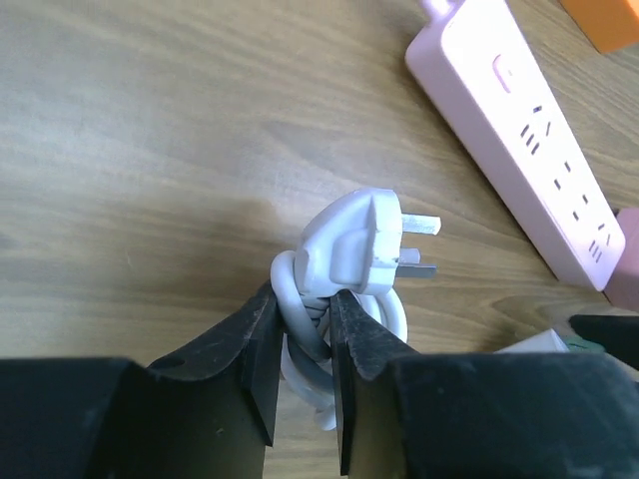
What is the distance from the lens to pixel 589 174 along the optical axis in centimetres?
23.2

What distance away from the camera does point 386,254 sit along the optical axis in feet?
0.385

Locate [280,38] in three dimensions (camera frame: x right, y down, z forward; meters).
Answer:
(-0.019, -0.093, 0.174)

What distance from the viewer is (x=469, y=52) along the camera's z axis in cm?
17.7

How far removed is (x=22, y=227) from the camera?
139mm

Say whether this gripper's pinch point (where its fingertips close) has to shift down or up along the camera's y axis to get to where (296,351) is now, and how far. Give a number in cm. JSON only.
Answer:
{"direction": "down", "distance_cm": 2.0}

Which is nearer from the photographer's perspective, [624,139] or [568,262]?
[568,262]

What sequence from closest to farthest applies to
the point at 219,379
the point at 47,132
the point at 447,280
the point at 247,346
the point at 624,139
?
the point at 219,379
the point at 247,346
the point at 47,132
the point at 447,280
the point at 624,139

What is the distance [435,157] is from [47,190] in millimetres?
183

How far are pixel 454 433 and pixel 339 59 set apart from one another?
0.189 m

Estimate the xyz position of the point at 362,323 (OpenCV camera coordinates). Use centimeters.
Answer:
(1.0, 2.0, 9.8)

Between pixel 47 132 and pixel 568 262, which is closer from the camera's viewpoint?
pixel 47 132

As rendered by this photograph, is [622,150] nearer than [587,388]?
No

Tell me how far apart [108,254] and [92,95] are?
0.061 m

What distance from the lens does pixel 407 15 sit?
202 millimetres

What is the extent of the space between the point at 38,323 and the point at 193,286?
57 millimetres

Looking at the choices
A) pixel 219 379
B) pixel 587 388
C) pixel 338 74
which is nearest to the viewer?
pixel 587 388

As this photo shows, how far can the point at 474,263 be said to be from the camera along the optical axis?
238mm

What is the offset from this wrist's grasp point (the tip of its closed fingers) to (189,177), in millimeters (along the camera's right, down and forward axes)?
(-50, -45, 13)

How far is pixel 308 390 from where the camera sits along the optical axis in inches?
5.44

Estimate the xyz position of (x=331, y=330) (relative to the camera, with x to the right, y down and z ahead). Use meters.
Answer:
(0.003, 0.027, 0.124)

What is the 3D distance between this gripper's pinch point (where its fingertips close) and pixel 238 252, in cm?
4.2

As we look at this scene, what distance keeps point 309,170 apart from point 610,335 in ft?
0.733

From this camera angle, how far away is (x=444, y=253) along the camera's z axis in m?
0.227

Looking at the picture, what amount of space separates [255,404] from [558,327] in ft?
0.885

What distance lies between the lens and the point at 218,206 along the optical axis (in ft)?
0.554

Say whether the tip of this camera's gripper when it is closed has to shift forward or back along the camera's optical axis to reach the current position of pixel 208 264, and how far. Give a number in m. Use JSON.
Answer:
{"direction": "forward", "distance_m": 0.020}
